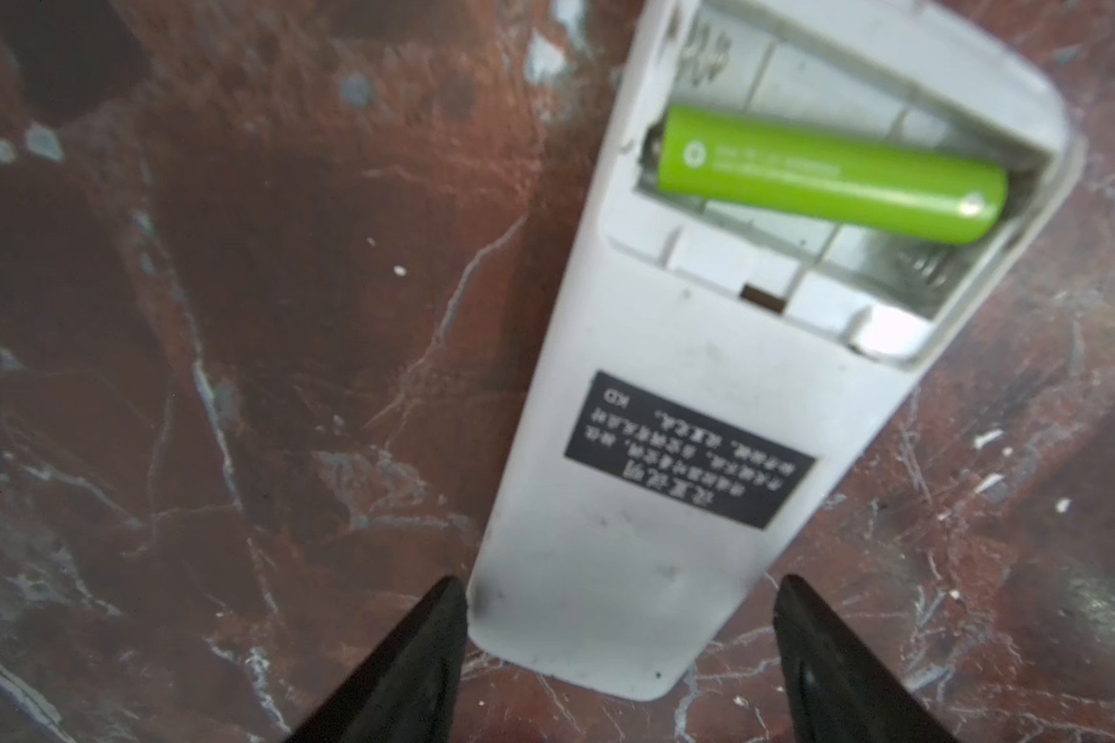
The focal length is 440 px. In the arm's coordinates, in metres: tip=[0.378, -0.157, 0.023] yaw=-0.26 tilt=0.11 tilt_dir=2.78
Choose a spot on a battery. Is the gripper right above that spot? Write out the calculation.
Battery: at (758, 163)
Where the gripper would land: (618, 606)
Gap right in the picture ≈ 0.017 m
Gap up in the picture ≈ 0.082 m
Picture right, in the arm's axes = (cos(yaw), sin(yaw)) = (cos(-0.26), sin(-0.26)) = (0.966, -0.257)
Picture up, in the arm's axes = (-sin(yaw), cos(yaw)) = (0.257, 0.966)
Move = gap right * picture right + gap up * picture up = 0.017 * (0.966, -0.257) + 0.082 * (0.257, 0.966) = (0.037, 0.075) m
Target = tip + move = (0.378, -0.157) + (0.037, 0.075) = (0.415, -0.082) m
Length of the move = sqrt(0.037^2 + 0.075^2) = 0.084 m
Lined up (within 0.02 m)? 0.084 >= 0.02, so no
